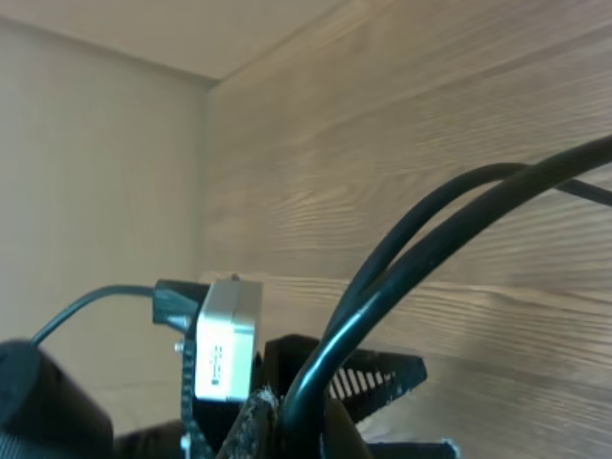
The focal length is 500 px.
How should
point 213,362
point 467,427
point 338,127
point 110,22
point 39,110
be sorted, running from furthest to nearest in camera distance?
1. point 39,110
2. point 110,22
3. point 338,127
4. point 467,427
5. point 213,362

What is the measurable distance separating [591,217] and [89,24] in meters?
0.764

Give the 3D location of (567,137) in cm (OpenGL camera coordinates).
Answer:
(22.0, 7.7, -41.9)

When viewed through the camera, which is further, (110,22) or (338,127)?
(110,22)

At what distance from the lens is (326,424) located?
0.079 m

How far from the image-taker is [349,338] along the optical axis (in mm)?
83

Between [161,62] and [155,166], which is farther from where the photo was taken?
[155,166]

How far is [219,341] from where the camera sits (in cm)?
20.9

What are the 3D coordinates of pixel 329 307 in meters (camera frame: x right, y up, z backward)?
(0.031, -0.105, -0.670)

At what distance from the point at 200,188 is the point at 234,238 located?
0.640 feet

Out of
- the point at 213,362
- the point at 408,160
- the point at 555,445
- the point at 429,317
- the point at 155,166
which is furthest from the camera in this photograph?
the point at 155,166

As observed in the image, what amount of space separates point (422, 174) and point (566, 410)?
0.881ft

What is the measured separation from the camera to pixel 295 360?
0.894ft

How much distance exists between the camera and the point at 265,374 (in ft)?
0.857

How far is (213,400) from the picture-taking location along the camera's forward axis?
0.733 ft

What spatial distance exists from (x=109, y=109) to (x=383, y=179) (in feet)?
1.973

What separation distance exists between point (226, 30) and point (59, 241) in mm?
468

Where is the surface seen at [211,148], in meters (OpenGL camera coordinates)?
(-0.191, 0.164, -1.022)

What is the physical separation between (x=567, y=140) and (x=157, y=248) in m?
0.779

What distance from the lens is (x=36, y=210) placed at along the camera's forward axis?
87.4cm

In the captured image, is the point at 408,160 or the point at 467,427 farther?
the point at 408,160

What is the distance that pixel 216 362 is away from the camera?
212 millimetres

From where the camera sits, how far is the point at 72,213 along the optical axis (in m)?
0.907
